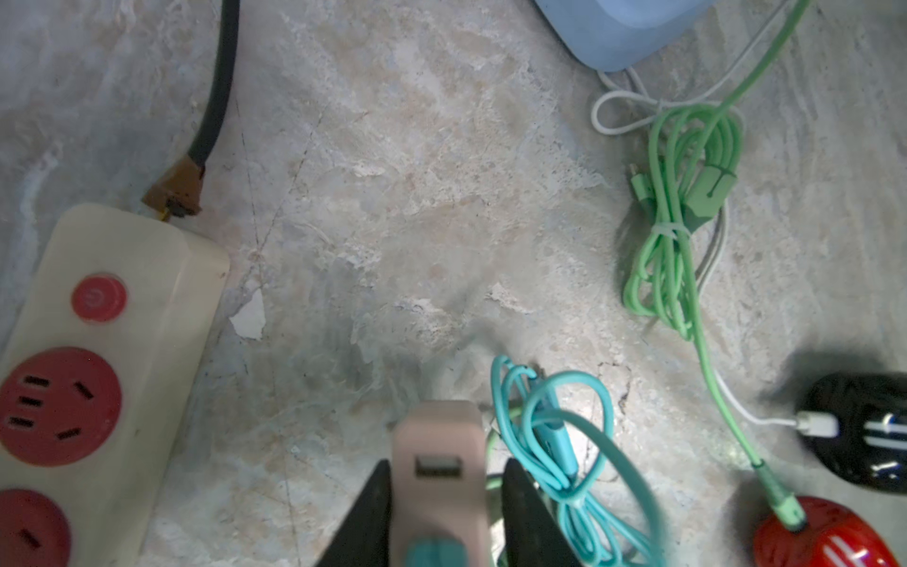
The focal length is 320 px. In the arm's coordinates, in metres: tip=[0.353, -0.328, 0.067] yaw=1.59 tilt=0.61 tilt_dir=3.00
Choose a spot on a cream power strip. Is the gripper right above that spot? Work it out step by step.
Cream power strip: pixel (98, 343)
Spot straight below the gripper: (447, 469)
Offset right in the image ≈ -0.120 m
Offset up in the image ≈ 0.035 m
Image right, in the arm's axes = (cos(yaw), sin(yaw)) = (cos(1.59), sin(1.59)) = (-0.019, 1.000)
Image up, in the arm's axes = (-sin(yaw), cos(yaw)) = (-1.000, -0.019)
Move = offset right × image right + offset up × image up = -0.120 × (-0.019, 1.000) + 0.035 × (-1.000, -0.019) = (-0.033, -0.121) m
Goal = tip + move = (0.353, -0.328) + (-0.033, -0.121) = (0.320, -0.449) m
Distance to move = √((-0.033)² + (-0.121)²) = 0.125 m
Lined up (within 0.02 m)? 0.125 ≥ 0.02, so no
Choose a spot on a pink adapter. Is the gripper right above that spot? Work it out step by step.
Pink adapter: pixel (436, 436)
Spot straight below the gripper: (447, 469)
Offset right in the image ≈ -0.005 m
Offset up in the image ≈ 0.014 m
Image right, in the arm's axes = (cos(yaw), sin(yaw)) = (cos(1.59), sin(1.59)) = (-0.019, 1.000)
Image up, in the arm's axes = (-sin(yaw), cos(yaw)) = (-1.000, -0.019)
Move = offset right × image right + offset up × image up = -0.005 × (-0.019, 1.000) + 0.014 × (-1.000, -0.019) = (-0.014, -0.005) m
Goal = tip + move = (0.353, -0.328) + (-0.014, -0.005) = (0.339, -0.333) m
Distance to move = √((-0.014)² + (-0.005)²) = 0.015 m
Lined up (within 0.02 m)? 0.015 < 0.02, so yes
